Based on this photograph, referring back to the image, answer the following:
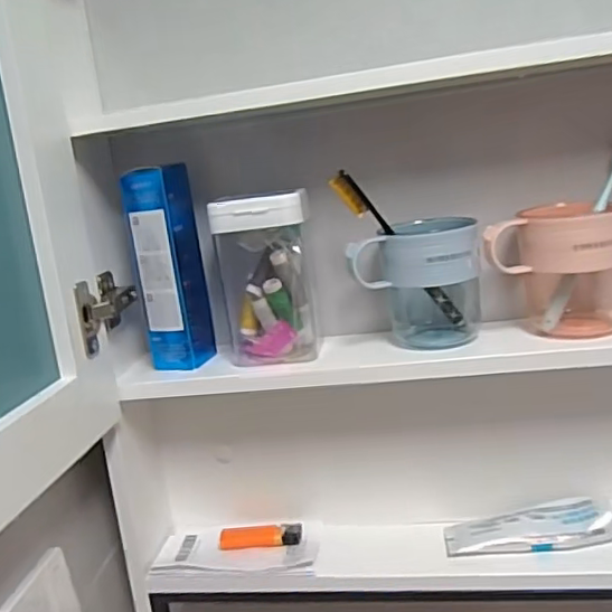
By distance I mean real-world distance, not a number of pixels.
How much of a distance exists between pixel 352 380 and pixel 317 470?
10.6cm

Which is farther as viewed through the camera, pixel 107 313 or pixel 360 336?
pixel 360 336

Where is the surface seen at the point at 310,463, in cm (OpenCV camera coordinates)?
(0.3, 16.0, 68.1)

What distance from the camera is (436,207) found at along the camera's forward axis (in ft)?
2.180

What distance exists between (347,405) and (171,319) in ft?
0.658

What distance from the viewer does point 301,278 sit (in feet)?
1.939

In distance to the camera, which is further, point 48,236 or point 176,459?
point 176,459

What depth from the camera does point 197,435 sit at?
0.684 m

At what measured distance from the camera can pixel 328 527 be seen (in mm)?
673

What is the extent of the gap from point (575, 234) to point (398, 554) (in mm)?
330

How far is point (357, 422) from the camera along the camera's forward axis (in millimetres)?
670

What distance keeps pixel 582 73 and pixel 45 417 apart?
0.549m

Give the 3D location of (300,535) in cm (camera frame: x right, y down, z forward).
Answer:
(-0.7, 22.5, 65.9)

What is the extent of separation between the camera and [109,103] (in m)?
0.626

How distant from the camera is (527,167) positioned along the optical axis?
0.638m

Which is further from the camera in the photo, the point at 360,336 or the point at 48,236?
the point at 360,336

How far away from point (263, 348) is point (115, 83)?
0.294 meters

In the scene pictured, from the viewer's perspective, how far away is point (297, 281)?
583 mm

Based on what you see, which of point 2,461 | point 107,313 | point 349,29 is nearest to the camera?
point 2,461

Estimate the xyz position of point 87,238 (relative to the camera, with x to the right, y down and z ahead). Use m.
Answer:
(-0.186, -0.058, 0.547)

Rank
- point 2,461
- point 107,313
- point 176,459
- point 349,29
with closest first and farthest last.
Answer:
point 2,461 → point 107,313 → point 349,29 → point 176,459

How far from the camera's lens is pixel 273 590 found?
0.619 metres

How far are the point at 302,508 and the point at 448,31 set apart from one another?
1.603ft
